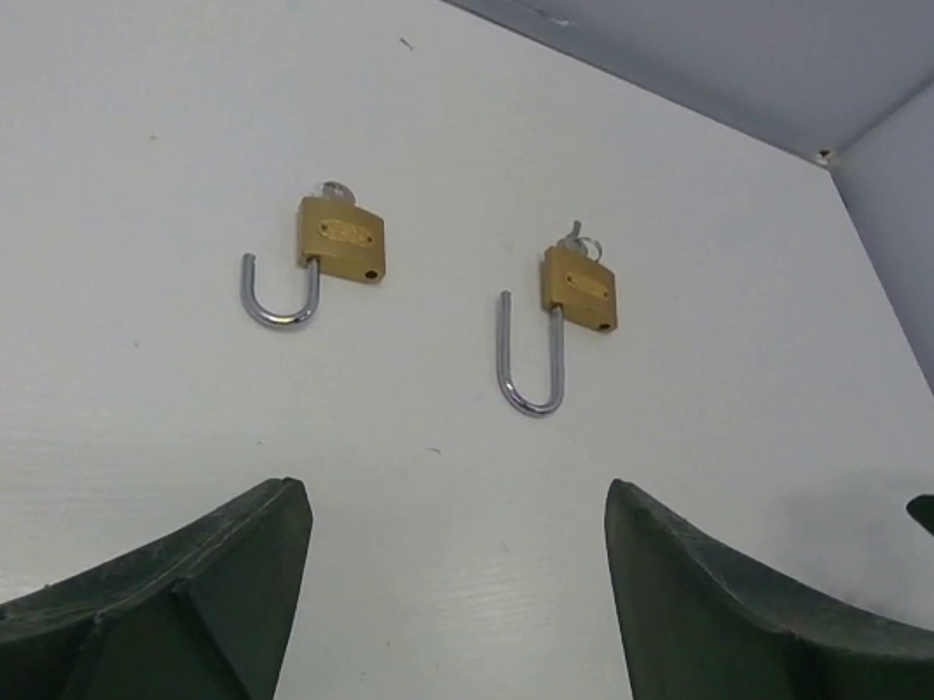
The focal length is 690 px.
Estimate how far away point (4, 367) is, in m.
0.28
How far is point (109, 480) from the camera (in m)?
0.28
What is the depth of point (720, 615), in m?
0.08
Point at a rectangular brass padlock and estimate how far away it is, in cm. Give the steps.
Position in the image: (341, 234)
Endpoints: (299, 240), (383, 240)
Apparent size = 383 − 299 = 84 px
Physical size ≈ 4.7 cm
Distance = focal length × physical size / apparent size = 690 × 4.7 / 84 = 38.6 cm
